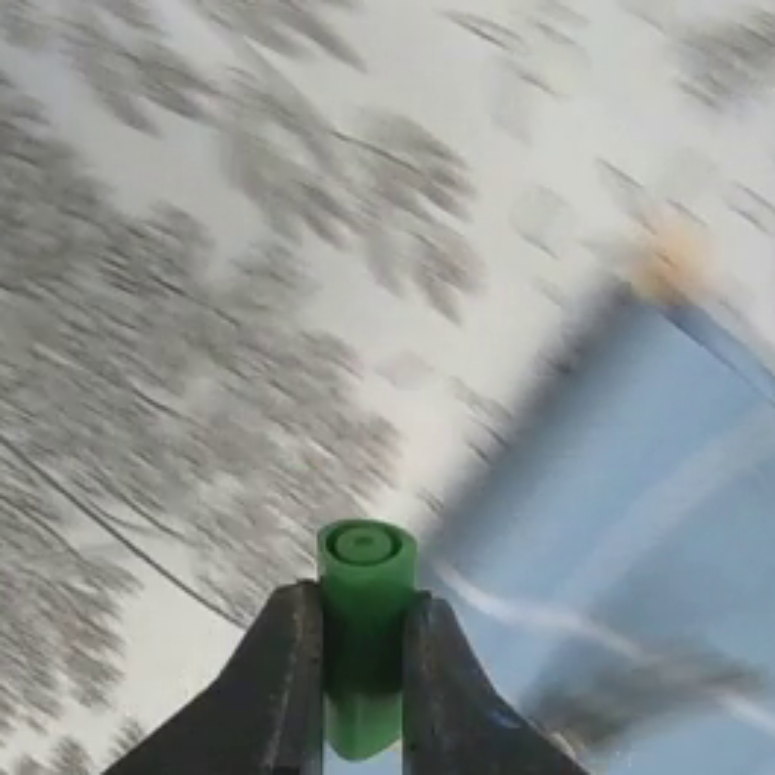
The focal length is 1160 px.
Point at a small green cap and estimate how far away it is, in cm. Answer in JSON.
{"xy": [368, 559], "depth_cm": 13.7}
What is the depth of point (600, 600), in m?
0.208
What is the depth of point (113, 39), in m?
0.150
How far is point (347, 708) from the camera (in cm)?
14.1
